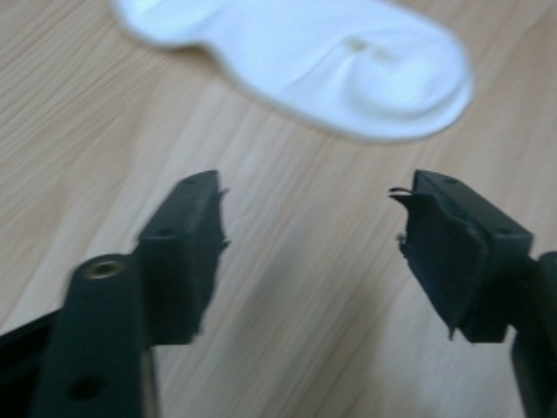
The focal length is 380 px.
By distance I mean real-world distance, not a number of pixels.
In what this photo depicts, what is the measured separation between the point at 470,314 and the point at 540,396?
0.70 inches

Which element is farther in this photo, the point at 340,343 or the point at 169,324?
the point at 340,343

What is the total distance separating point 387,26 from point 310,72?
0.05 m

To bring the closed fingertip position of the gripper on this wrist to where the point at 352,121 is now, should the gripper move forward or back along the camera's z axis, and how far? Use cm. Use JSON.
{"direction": "forward", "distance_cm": 4.2}

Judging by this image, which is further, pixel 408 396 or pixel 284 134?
pixel 284 134

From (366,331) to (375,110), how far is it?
90 millimetres

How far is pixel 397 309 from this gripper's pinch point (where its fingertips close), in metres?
0.04

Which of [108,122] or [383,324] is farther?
[108,122]

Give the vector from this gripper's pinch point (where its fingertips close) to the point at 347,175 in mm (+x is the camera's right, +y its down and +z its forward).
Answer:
(12, -15, 31)

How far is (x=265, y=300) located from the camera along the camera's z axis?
121mm

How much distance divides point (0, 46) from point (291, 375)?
0.20 m

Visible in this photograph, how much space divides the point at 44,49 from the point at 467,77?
196 millimetres

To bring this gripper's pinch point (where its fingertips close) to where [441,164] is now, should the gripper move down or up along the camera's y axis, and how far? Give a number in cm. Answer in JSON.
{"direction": "up", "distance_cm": 1.9}

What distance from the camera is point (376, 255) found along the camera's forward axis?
0.13m

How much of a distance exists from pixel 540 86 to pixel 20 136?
0.728 feet

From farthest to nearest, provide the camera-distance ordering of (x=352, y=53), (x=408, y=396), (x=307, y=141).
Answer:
1. (x=352, y=53)
2. (x=307, y=141)
3. (x=408, y=396)

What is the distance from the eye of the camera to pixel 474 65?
169 mm

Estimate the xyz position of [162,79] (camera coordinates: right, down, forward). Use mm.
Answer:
(-51, -58, 169)

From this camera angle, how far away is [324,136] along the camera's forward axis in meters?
0.15

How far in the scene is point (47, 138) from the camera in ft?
0.51

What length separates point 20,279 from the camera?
0.13 m

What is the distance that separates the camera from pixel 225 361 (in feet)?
0.37

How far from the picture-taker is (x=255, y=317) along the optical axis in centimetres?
11.8

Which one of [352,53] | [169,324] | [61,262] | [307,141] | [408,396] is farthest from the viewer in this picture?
[352,53]

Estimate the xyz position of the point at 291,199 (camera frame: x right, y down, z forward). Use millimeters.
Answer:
(5, -4, 138)

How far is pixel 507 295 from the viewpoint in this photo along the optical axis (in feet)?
0.24

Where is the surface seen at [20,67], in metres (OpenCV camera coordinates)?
(-0.118, -0.065, 0.175)
